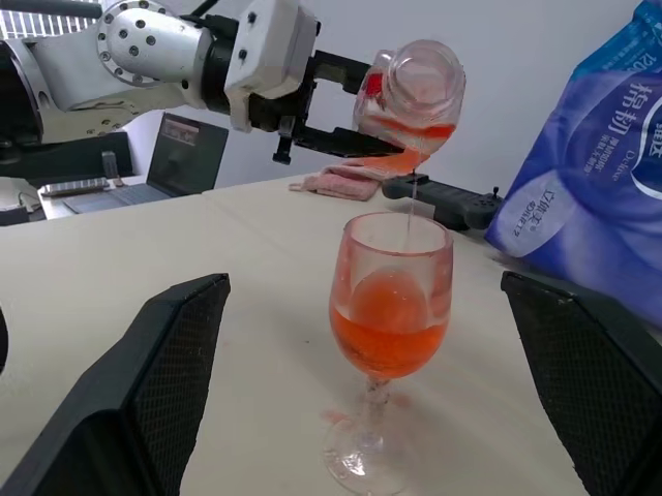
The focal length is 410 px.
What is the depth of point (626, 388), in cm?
6.3
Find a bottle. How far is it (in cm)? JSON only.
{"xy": [408, 105], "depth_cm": 24.0}
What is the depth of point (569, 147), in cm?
53.6
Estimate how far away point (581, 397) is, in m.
0.074
